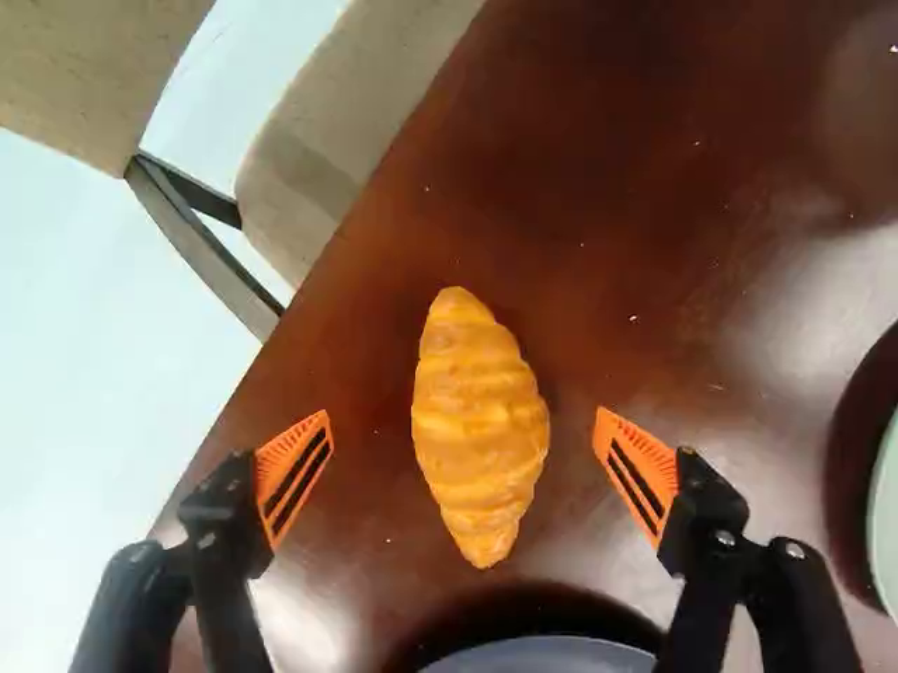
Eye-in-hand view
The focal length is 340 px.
1. From end to end, how long is the golden-brown croissant?
About 133 mm.
2. To pick up the golden-brown croissant, how wide is it across?
About 64 mm.
3. Estimate how far from the lens the golden-brown croissant is.
About 147 mm.
